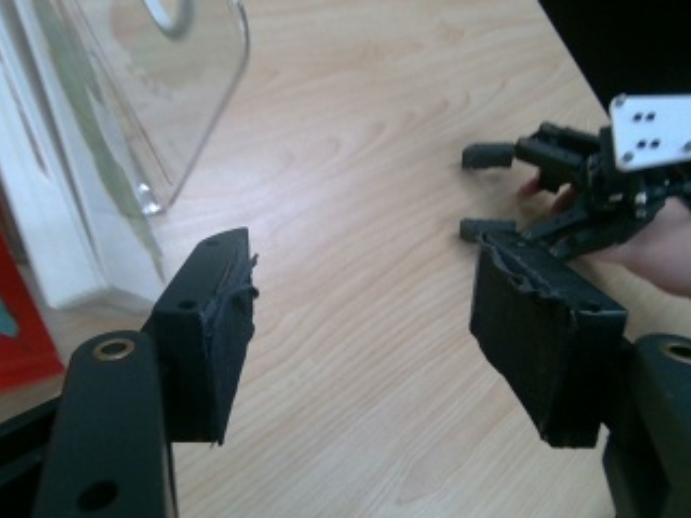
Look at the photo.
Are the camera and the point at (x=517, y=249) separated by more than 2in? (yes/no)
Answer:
yes
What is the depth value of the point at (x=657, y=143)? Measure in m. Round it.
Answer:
0.31m
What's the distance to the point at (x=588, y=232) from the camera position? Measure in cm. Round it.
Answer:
35cm
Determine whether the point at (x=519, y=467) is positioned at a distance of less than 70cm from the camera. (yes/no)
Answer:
yes
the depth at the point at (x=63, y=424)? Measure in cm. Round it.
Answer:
5cm
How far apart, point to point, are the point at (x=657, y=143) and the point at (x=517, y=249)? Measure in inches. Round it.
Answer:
11in
